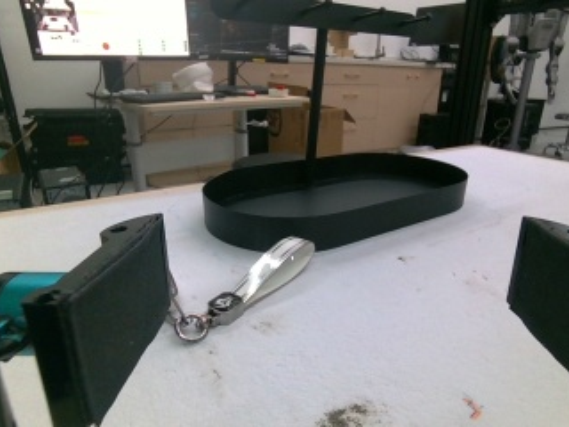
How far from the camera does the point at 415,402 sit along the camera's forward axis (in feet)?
0.539

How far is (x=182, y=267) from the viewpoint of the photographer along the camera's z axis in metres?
0.277

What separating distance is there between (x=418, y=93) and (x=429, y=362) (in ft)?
11.071

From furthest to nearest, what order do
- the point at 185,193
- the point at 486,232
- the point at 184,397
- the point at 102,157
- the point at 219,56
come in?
the point at 102,157
the point at 219,56
the point at 185,193
the point at 486,232
the point at 184,397

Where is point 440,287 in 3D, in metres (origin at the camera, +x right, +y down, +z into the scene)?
(0.104, 0.049, 0.252)

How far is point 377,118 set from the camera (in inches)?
119.93

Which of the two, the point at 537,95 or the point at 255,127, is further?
the point at 537,95

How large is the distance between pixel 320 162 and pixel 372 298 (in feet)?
0.827

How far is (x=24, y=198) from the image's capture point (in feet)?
4.467

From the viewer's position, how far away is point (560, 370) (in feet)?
0.592

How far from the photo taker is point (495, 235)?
1.086 ft

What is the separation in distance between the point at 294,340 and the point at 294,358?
0.046 ft

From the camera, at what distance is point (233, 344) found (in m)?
0.201

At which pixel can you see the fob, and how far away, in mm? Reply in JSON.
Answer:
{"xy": [267, 271], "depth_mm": 244}

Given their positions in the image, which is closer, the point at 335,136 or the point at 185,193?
the point at 185,193

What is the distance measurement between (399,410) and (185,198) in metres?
0.317

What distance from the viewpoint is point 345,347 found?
0.197 meters

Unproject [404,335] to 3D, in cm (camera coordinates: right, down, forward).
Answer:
(6.5, 6.6, 20.6)
